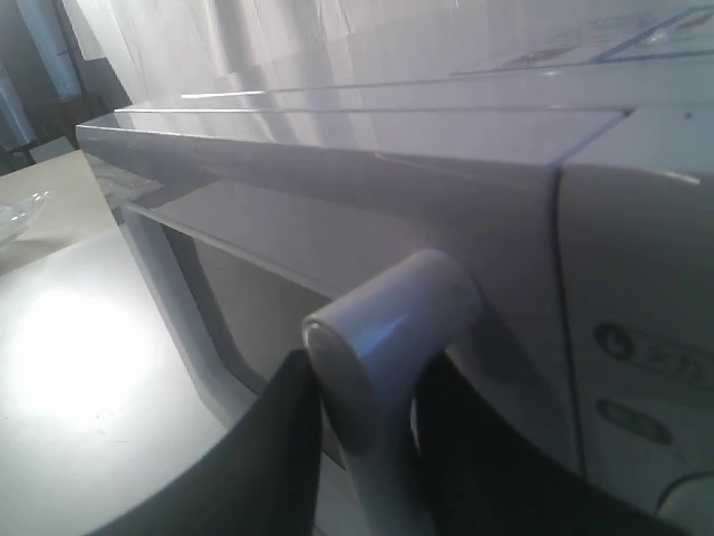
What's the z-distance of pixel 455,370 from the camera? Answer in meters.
0.105 m
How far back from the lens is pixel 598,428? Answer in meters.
0.099 m
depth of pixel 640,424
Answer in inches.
3.7 in
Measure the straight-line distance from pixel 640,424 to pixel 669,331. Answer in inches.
0.8 in
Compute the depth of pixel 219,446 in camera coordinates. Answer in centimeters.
7.9 cm
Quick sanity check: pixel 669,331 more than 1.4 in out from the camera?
yes
